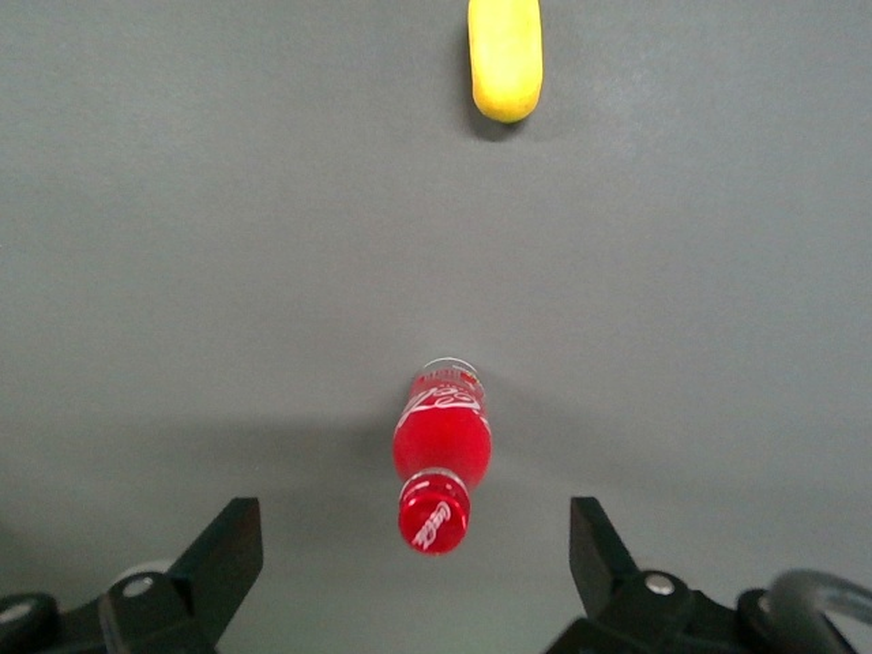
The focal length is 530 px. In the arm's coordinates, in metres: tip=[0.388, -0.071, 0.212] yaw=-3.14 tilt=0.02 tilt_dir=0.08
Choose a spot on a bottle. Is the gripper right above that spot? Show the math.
Bottle: pixel (443, 429)
Spot straight below the gripper: (431, 397)
Gap right in the image ≈ 0.007 m
Gap up in the image ≈ -0.009 m
Image right, in the arm's axes = (cos(yaw), sin(yaw)) = (cos(-3.14), sin(-3.14)) = (-1.000, -0.002)
Image up, in the arm's axes = (-sin(yaw), cos(yaw)) = (0.002, -1.000)
Move = gap right × image right + gap up × image up = 0.007 × (-1.000, -0.002) + (-0.009) × (0.002, -1.000) = (-0.007, 0.009) m
Goal = tip + move = (0.388, -0.071) + (-0.007, 0.009) = (0.381, -0.062) m
Distance to move = √((-0.007)² + 0.009²) = 0.011 m
Lined up (within 0.02 m)? 0.011 < 0.02, so yes
